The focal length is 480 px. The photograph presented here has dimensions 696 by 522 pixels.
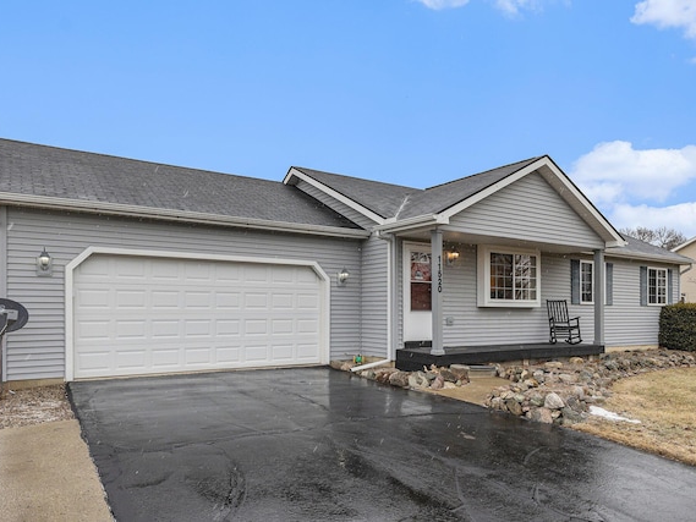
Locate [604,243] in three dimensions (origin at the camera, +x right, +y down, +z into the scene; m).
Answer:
(5.98, -0.40, 11.45)

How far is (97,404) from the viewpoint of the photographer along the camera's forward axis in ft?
19.6

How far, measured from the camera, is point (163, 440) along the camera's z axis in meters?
4.58

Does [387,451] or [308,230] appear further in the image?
[308,230]

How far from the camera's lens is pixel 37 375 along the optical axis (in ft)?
23.1

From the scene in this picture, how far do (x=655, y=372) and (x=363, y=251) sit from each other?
655 cm

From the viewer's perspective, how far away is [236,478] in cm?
366

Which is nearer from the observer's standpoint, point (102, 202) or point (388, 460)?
point (388, 460)

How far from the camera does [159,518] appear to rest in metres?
2.95

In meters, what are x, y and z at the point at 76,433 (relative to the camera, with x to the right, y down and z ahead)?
(-2.69, 1.71, 4.71)

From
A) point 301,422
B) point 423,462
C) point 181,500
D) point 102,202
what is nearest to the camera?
point 181,500

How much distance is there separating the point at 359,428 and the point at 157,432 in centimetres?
209

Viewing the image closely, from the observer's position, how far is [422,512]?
3.15 meters

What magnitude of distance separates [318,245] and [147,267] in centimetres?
330

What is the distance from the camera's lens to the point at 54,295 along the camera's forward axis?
284 inches

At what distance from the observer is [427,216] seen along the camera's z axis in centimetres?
842

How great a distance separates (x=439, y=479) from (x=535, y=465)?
3.36 feet

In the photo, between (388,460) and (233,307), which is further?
(233,307)

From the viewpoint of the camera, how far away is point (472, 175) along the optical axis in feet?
35.0

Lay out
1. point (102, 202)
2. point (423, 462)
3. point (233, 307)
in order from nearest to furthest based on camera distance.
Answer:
1. point (423, 462)
2. point (102, 202)
3. point (233, 307)

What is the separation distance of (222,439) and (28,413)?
264 centimetres

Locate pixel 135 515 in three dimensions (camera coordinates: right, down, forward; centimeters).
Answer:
(-133, 159, 298)

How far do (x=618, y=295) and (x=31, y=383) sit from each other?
45.6ft
